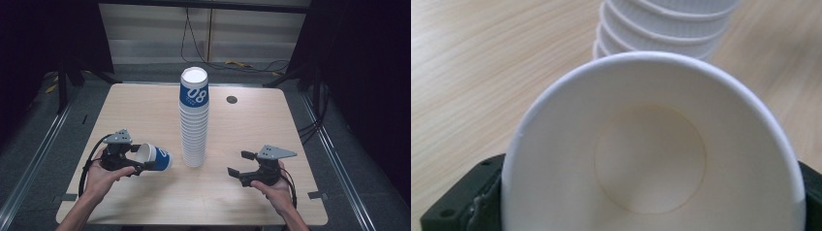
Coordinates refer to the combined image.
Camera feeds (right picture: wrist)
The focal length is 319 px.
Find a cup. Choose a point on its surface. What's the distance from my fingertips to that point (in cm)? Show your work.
Where the fingertips would meet: at (632, 171), depth ≈ 11.4 cm
Cup: at (651, 200), depth ≈ 11.2 cm
Ahead = object depth - fingertip depth = 11.2 - 11.4 = -0.2 cm
Right of the fingertips ≈ 0.7 cm
Down from the fingertips ≈ 1.0 cm
Total distance = √(ahead² + right² + down²) = √((-0.2)² + 0.7² + 1.0²) = 1.2 cm
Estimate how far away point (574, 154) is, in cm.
9.9
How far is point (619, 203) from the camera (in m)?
0.113
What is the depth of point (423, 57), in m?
0.258
